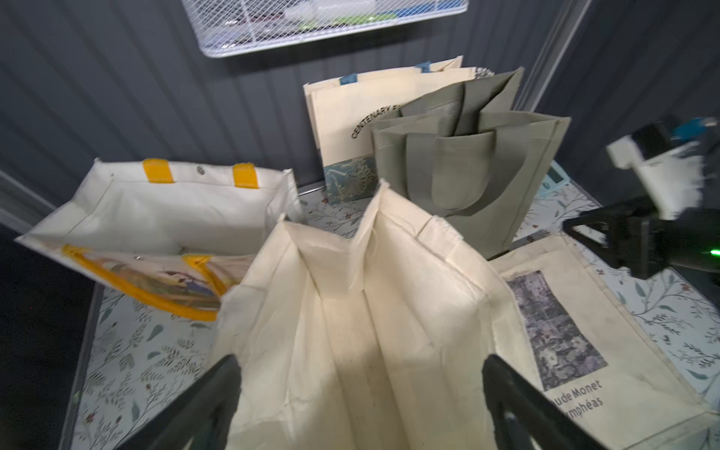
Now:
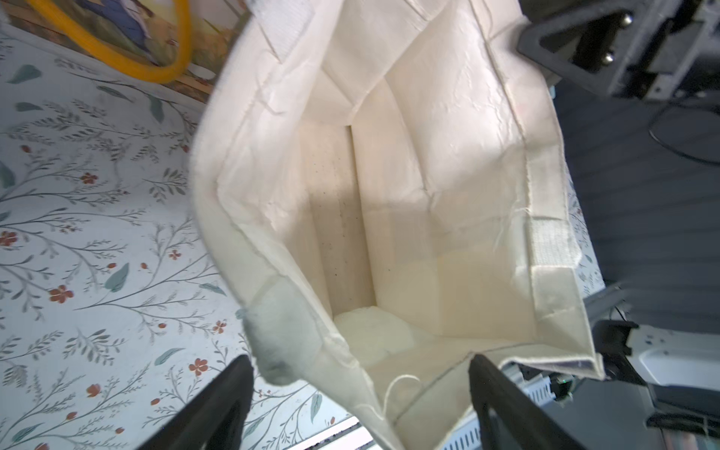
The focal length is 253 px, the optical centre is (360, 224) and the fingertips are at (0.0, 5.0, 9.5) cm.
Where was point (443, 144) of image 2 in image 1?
[425, 308]
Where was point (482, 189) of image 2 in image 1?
[469, 349]
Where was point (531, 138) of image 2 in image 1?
[491, 294]
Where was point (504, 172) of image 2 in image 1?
[480, 329]
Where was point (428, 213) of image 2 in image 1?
[441, 370]
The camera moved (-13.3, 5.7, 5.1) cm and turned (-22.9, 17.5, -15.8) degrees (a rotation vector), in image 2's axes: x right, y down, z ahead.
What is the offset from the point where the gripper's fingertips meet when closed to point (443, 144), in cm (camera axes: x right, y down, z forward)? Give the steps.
In image 1: (425, 308)
Lens distortion: small
Corrected for the turn = (425, 308) rotated by (22.9, -17.5, 15.8) degrees = (335, 207)
Disparity in x = 335 - 443 = -108 px
Pixels from centre = 335 - 360 = -25 px
Depth = (focal length * move right - pixels from centre * move ahead) / disparity = (253 * (-13.3) - (-25) * 5.1) / (-108) = (-3364.9 - (-127.5)) / (-108) = -3237.4 / (-108) = 30.0 cm
Right of the camera: about 9.9 cm
Down from the camera: about -8.9 cm
Offset = (right, down, depth) - fingertips = (9.9, -8.9, 30.0) - (0.0, 5.0, 9.5) = (9.9, -13.9, 20.5) cm
Between the fingers? no
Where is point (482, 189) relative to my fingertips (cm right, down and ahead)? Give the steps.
In image 1: (469, 349)
Lens distortion: small
Corrected for the turn = (469, 349) rotated by (22.9, -17.5, 15.8) degrees = (360, 246)
Disparity in x = 360 - 482 = -122 px
Pixels from centre = 360 - 360 = 0 px
Depth = (focal length * move right - pixels from centre * move ahead) / disparity = (253 * (-13.3) - 0 * 5.1) / (-122) = (-3364.9 - 0) / (-122) = -3364.9 / (-122) = 27.6 cm
Right of the camera: about 13.4 cm
Down from the camera: about -3.6 cm
Offset = (right, down, depth) - fingertips = (13.4, -3.6, 27.6) - (0.0, 5.0, 9.5) = (13.4, -8.6, 18.1) cm
Between the fingers? no
